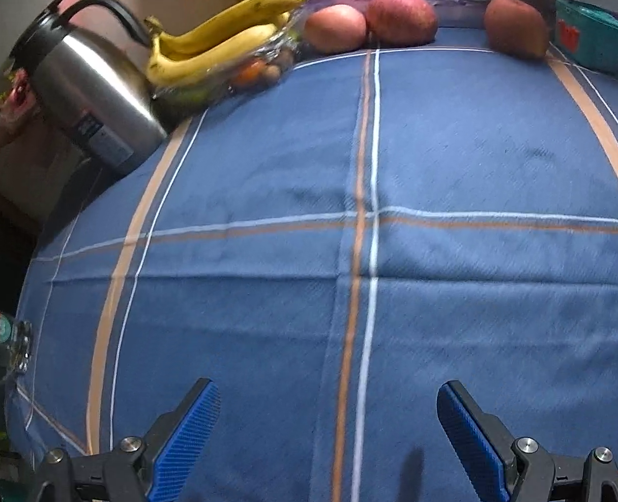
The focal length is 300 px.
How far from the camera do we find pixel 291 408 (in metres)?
0.143

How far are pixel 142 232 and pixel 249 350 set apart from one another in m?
0.177

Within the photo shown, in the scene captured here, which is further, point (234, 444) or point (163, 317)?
point (163, 317)

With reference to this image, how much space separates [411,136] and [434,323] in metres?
0.138

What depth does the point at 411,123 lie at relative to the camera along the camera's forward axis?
8.23 inches

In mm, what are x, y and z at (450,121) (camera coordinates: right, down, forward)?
(105, -103, 198)

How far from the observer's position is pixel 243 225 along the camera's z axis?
0.701 feet

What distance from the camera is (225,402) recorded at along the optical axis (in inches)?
6.14

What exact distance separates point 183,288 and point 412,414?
0.174 m

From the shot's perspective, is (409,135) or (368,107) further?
(368,107)

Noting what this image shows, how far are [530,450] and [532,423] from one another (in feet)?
0.222

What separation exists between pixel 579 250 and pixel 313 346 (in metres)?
0.170

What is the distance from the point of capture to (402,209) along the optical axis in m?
0.176

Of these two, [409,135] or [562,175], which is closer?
[562,175]

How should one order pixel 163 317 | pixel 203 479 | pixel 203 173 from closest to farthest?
1. pixel 203 479
2. pixel 163 317
3. pixel 203 173

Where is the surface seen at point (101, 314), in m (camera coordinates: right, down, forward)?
(-0.201, 0.053, 0.236)

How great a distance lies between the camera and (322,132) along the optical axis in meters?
0.235

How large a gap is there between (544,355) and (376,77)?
266 mm

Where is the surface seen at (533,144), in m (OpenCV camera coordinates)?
(0.159, -0.086, 0.166)

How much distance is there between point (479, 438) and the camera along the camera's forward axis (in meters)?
0.065

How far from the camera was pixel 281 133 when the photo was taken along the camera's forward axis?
0.252 m

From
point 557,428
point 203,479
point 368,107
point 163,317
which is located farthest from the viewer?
point 368,107

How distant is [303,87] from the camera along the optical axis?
281 millimetres
